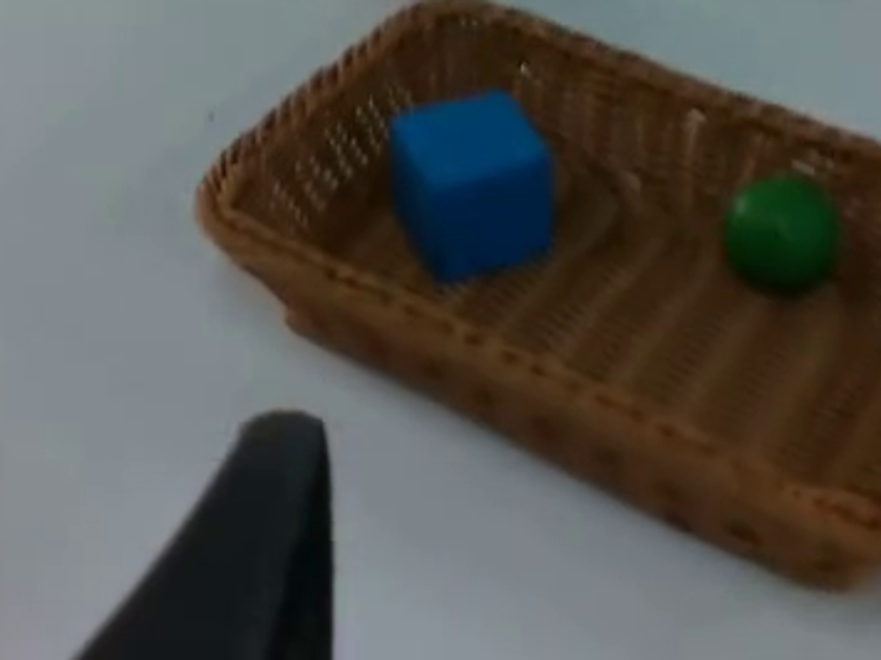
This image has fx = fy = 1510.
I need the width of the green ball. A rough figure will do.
42 mm
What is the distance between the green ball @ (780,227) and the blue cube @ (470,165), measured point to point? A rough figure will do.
119 mm
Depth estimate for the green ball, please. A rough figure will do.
570 mm
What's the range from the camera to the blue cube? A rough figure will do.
570 mm
